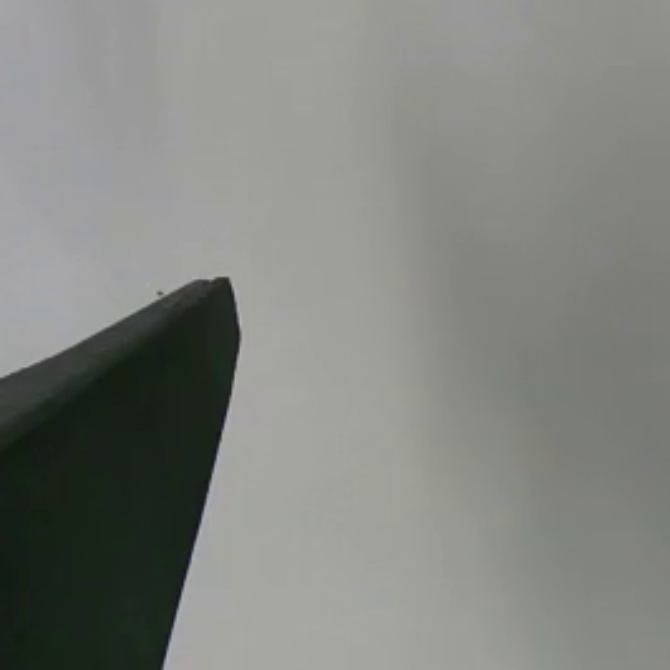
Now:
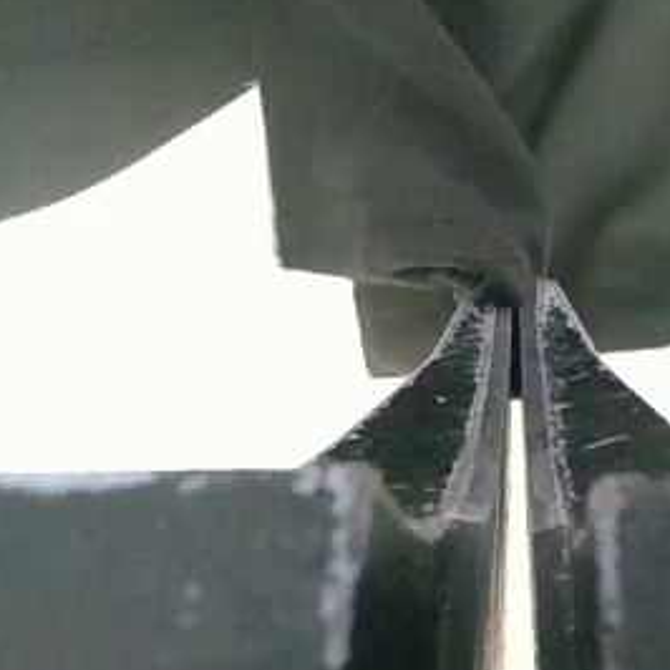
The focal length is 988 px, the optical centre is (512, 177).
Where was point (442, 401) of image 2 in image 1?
on the gripper
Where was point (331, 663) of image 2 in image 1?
on the gripper
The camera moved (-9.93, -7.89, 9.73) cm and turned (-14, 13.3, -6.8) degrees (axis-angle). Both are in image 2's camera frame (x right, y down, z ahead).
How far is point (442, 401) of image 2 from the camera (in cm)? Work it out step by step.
In image 1: it moves with the camera, so can't triangulate
Depth by eye ≈ 9.6 cm
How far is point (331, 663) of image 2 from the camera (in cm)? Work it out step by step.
In image 1: it moves with the camera, so can't triangulate
Depth by eye ≈ 3.3 cm
